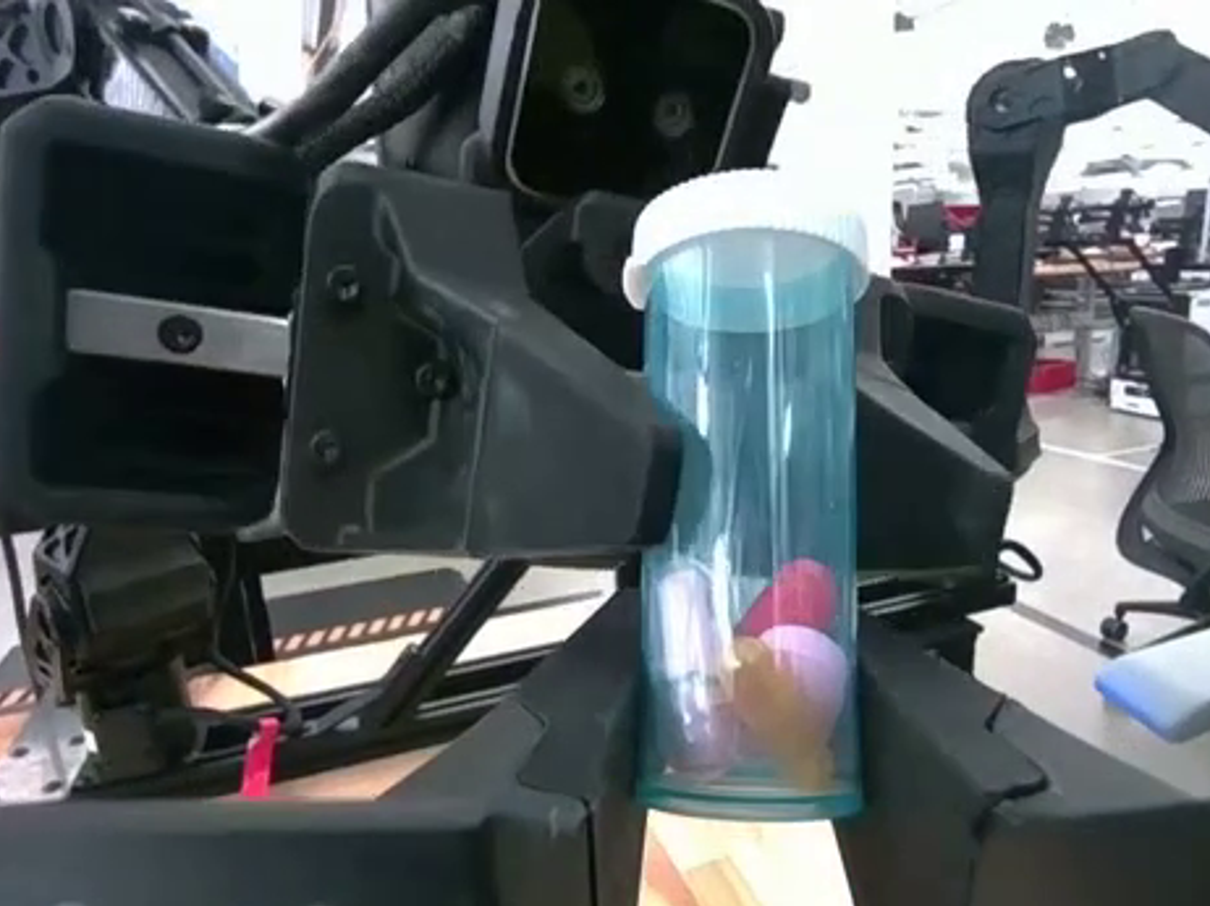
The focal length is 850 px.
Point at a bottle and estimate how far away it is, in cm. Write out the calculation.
Pixel: (742, 271)
Opposite edges: (745, 171), (745, 818)
Apparent size = 818 - 171 = 647 px
True size ≈ 6.0 cm
Distance from the camera = focal length · true size / apparent size = 850 · 6.0 / 647 = 7.9 cm
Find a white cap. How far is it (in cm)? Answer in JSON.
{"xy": [732, 200], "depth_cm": 8.1}
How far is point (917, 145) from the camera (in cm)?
475.0
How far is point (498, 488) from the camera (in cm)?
9.6
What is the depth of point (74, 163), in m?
0.123
